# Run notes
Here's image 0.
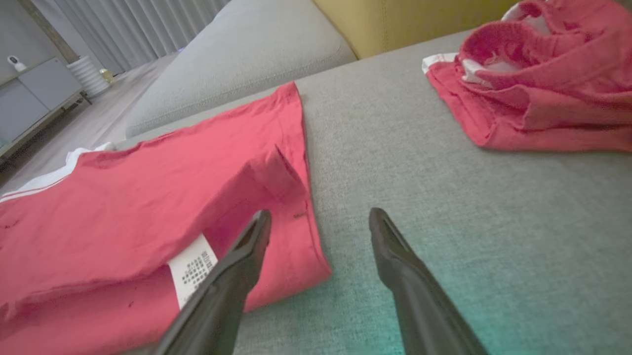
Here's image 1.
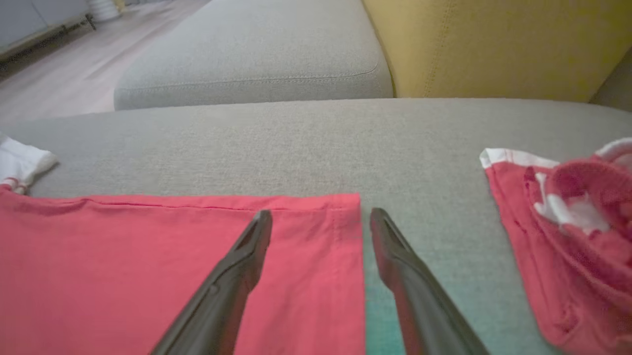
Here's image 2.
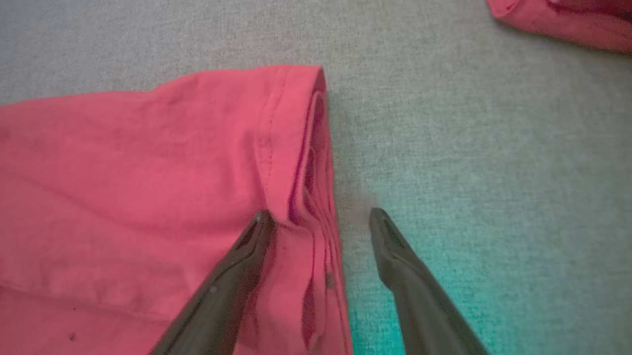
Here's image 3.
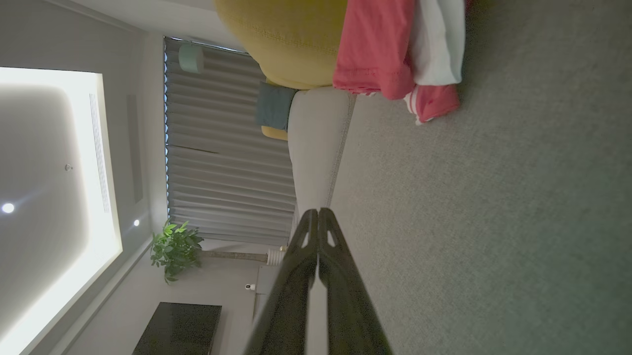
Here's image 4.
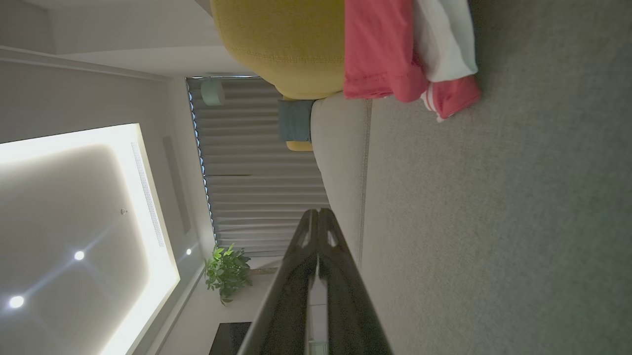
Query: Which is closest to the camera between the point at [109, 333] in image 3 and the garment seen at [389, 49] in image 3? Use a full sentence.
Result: Checking the point at [109, 333] in image 3 against the garment seen at [389, 49] in image 3, the one with less depth is the garment seen at [389, 49] in image 3.
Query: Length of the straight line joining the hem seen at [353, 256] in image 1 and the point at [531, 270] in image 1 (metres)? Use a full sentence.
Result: The 3D distance between the hem seen at [353, 256] in image 1 and the point at [531, 270] in image 1 comes to 0.097 meters.
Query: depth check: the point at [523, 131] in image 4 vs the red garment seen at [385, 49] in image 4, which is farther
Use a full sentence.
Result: From the camera's viewpoint, the farther of the point at [523, 131] in image 4 and the red garment seen at [385, 49] in image 4 is the red garment seen at [385, 49] in image 4.
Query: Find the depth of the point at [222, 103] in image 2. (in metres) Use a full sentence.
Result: The z-distance from the camera to the point at [222, 103] in image 2 is 0.106 meters.
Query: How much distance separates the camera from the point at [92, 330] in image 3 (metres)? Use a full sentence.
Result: The distance from the camera to the point at [92, 330] in image 3 comes out to 2.363 meters.
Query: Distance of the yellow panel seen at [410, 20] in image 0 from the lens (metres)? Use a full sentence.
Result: The z-distance from the camera to the yellow panel seen at [410, 20] in image 0 is 0.398 meters.
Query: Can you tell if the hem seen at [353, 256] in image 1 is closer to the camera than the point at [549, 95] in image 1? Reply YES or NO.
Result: YES
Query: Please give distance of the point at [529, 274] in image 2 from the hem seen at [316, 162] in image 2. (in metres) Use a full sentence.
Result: A straight line from the point at [529, 274] in image 2 to the hem seen at [316, 162] in image 2 would be 0.091 meters long.
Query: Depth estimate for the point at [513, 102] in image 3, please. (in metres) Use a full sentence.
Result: Relative to the camera, the point at [513, 102] in image 3 sits at a depth of 0.125 meters.
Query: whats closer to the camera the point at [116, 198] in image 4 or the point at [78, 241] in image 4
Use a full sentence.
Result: For the point at [116, 198] in image 4 versus the point at [78, 241] in image 4, closer to the camera is the point at [78, 241] in image 4.
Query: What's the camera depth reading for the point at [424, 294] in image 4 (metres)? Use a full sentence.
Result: As far as I can tell, the point at [424, 294] in image 4 is 0.221 meters from the camera.
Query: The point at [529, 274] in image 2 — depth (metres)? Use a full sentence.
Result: The distance between the lens and the point at [529, 274] in image 2 is 0.089 meters.
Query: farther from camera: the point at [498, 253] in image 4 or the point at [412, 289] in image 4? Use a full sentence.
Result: Ranking the point at [498, 253] in image 4 and the point at [412, 289] in image 4 by depth, the farther comes out as the point at [412, 289] in image 4.
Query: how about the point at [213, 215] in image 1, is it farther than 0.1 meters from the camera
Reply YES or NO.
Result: YES
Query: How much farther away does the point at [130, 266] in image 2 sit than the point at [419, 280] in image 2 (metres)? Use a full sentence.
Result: Along the optical axis, the point at [130, 266] in image 2 is offset behind the point at [419, 280] in image 2 by 0.027 meters.
